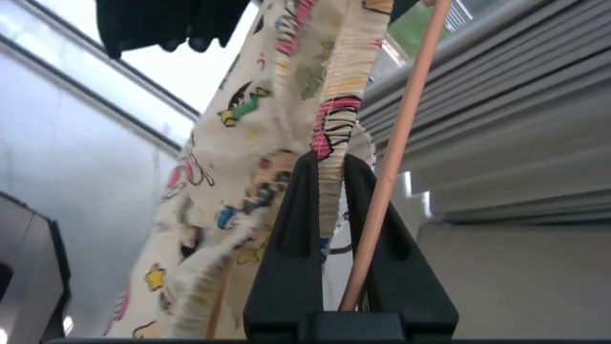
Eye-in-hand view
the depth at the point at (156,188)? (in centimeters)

It's about 98 centimeters away.

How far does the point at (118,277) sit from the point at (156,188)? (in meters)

That's roughly 0.28 meters.

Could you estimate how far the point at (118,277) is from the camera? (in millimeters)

Maybe 885 millimeters.

